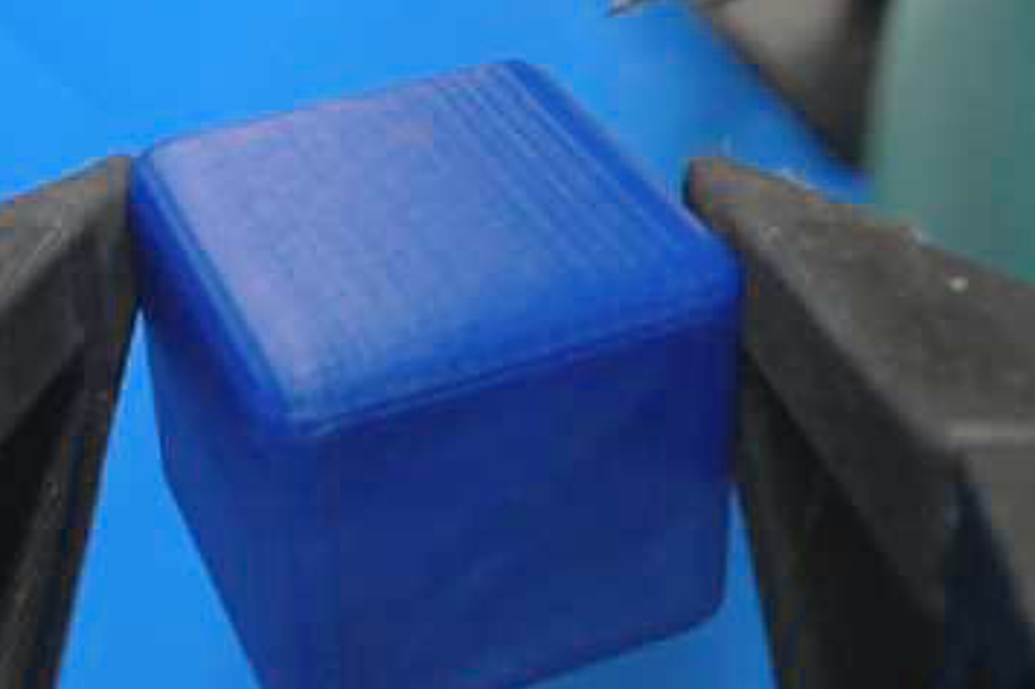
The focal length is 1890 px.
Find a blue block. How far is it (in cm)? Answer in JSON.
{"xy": [443, 335], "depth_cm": 12.7}
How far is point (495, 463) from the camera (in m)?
0.13
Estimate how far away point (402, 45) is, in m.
0.64
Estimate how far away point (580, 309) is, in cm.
13.0
